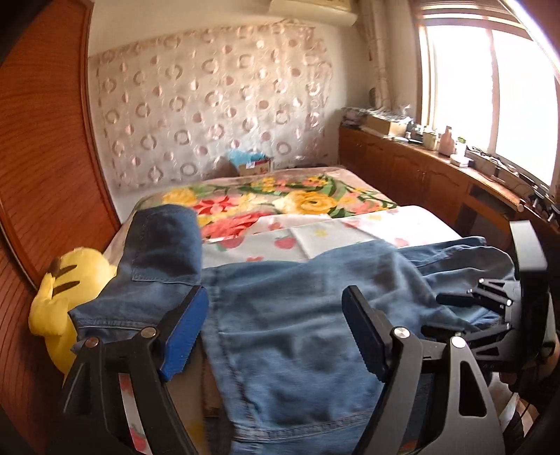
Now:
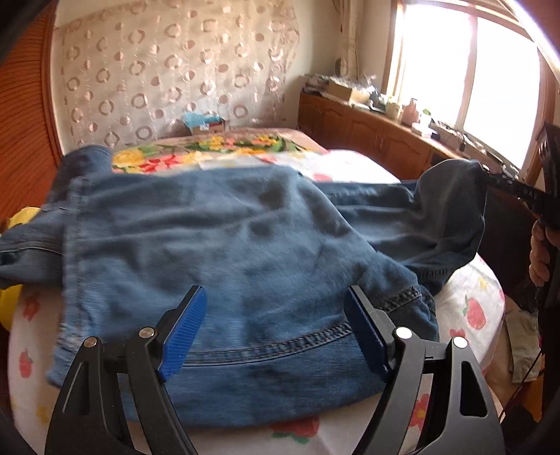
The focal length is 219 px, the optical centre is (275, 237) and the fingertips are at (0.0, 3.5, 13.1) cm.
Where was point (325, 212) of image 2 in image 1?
[419, 287]
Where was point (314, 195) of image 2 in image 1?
[410, 272]
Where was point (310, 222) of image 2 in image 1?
[410, 296]
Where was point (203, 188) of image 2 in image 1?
[331, 274]
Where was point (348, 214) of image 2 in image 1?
[430, 281]
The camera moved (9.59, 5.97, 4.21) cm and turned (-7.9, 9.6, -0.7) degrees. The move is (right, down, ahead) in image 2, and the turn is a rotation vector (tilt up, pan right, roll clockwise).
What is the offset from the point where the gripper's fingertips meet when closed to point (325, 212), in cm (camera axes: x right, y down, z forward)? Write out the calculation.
Same point in image 1: (419, 287)
Lens distortion: too large to triangulate
Estimated depth ≈ 22.4 cm
Right of the camera ≈ 5.3 cm
Down from the camera ≈ -2.6 cm
From the fingertips = (right, down, depth) - fingertips = (5.3, -2.6, 22.4) - (0.0, 3.5, 13.1) = (5.3, -6.1, 9.3) cm
If I closed now, would that point be between the fingertips? no
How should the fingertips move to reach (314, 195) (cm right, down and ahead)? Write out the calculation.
Same point in image 1: (410, 272)
Lens distortion: too large to triangulate
Estimated depth ≈ 23.8 cm
Right of the camera = (x - centre x) · depth / focal length = (314 - 275) · 23.8 / 219 = 4.2 cm
Down from the camera = (y - centre y) · depth / focal length = (195 - 237) · 23.8 / 219 = -4.6 cm
From the fingertips = (right, down, depth) - fingertips = (4.2, -4.6, 23.8) - (0.0, 3.5, 13.1) = (4.2, -8.1, 10.7) cm
If I closed now, would that point be between the fingertips? no
